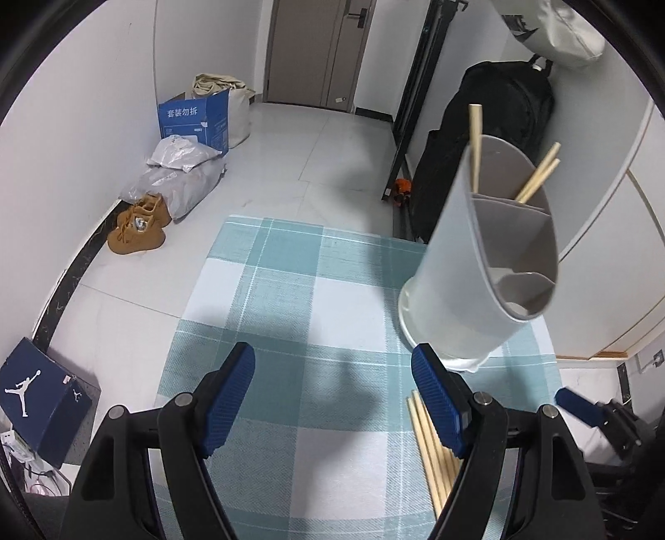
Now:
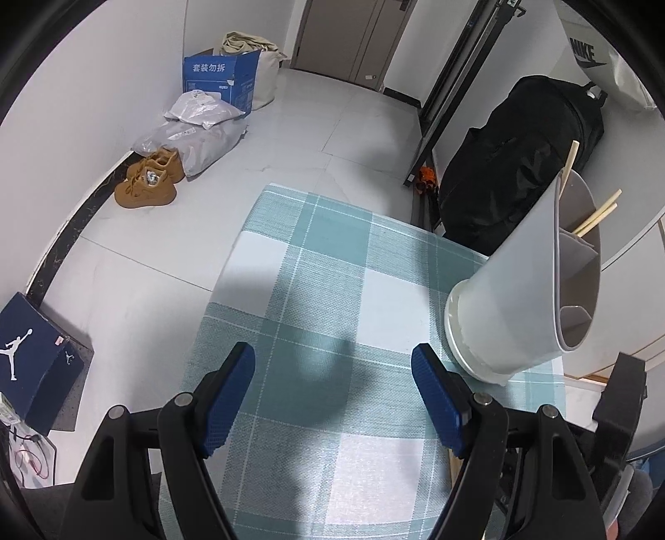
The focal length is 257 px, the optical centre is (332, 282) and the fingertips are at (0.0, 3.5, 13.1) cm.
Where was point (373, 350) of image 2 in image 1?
[326, 349]
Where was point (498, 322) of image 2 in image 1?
[442, 306]
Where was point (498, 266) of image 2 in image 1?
[433, 251]
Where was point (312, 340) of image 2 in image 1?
[268, 345]
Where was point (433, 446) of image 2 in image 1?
[399, 439]
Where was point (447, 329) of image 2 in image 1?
[402, 323]
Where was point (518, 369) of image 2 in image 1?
[484, 353]
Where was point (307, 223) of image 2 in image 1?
[262, 244]
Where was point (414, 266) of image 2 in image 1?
[367, 269]
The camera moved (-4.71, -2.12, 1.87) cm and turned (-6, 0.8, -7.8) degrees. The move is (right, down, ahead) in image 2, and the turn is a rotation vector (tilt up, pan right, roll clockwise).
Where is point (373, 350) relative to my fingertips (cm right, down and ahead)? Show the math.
Match in image 1: (326, 349)
Lens distortion: small
Without the rotation = (326, 349) rotated by (6, -0.8, 7.8) degrees = (316, 319)
Parallax in x = 316 - 373 = -57 px
Pixels from centre = 316 - 332 = -16 px
Depth = (focal length * move right - pixels from centre * move ahead) / parallax = (257 * (-4.71) - (-16) * 1.87) / (-57) = (-1210.47 - (-29.92)) / (-57) = -1180.55 / (-57) = 20.7 cm
Right of the camera: about 3.4 cm
Down from the camera: about 5.6 cm
Offset = (right, down, depth) - fingertips = (3.4, 5.6, 20.7) - (0.0, 3.5, 13.1) = (3.4, 2.1, 7.6) cm
If I closed now, would that point be between the fingertips? no
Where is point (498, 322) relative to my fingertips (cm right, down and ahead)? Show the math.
Match in image 1: (442, 306)
Lens distortion: too large to triangulate
Estimated depth: about 15.7 cm
Right of the camera: about 12.1 cm
Down from the camera: about 2.9 cm
Offset = (right, down, depth) - fingertips = (12.1, 2.9, 15.7) - (0.0, 3.5, 13.1) = (12.1, -0.6, 2.6) cm
If I closed now, would that point be between the fingertips? no
